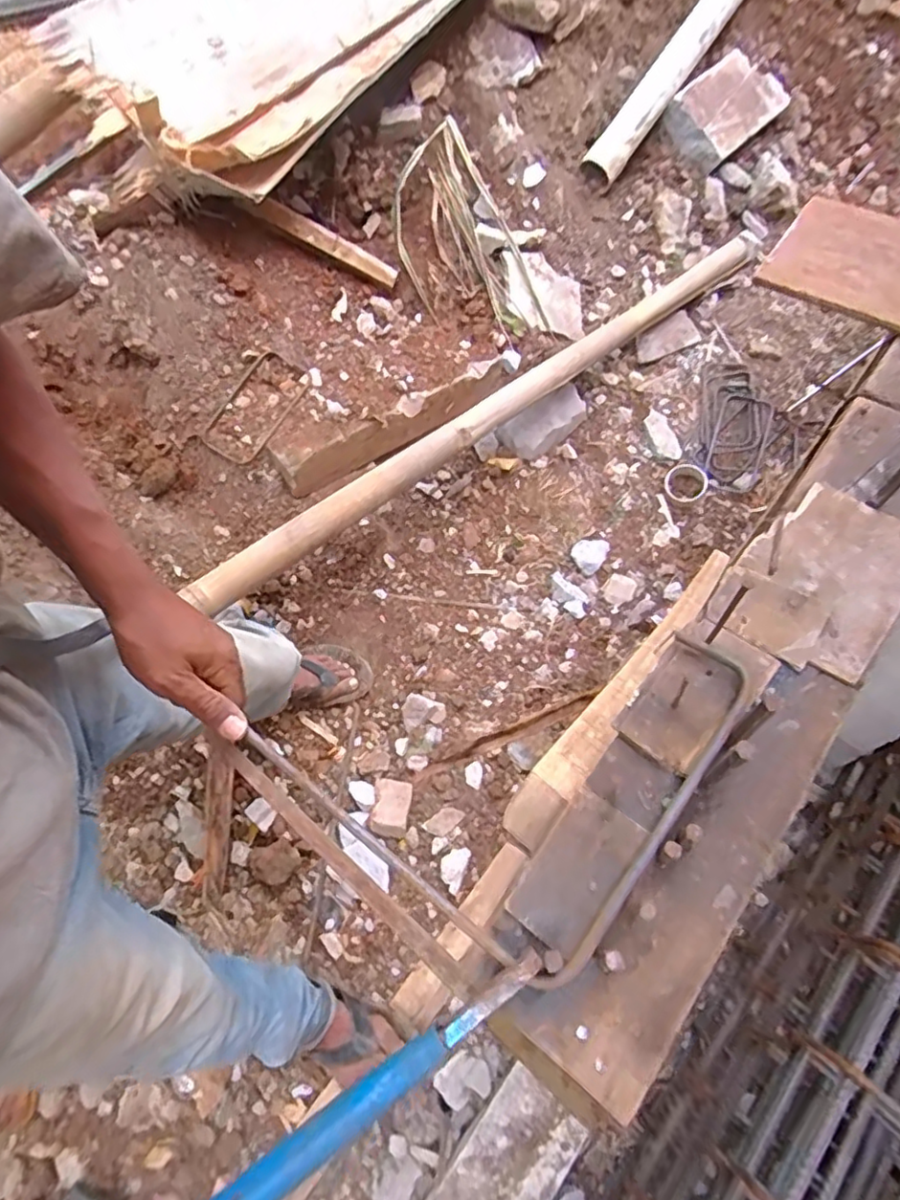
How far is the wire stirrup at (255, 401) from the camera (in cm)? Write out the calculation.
Endpoints: (289, 362), (221, 458)
Actual size ≈ 23.4 cm
Apparent size = √((289 − 221)² + (458 − 362)²) = 118 px
Focal length ≈ 630 px
Distance from the camera = focal length × actual size / apparent size = 630 × 23.4 / 118 = 124.9 cm
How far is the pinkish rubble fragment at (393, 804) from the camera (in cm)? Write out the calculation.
Endpoints: (395, 780), (385, 837)
Actual size ≈ 10.2 cm
Apparent size = √((395 − 385)² + (837 − 780)²) = 58 px
Distance from the camera = focal length × actual size / apparent size = 630 × 10.2 / 58 = 110.8 cm
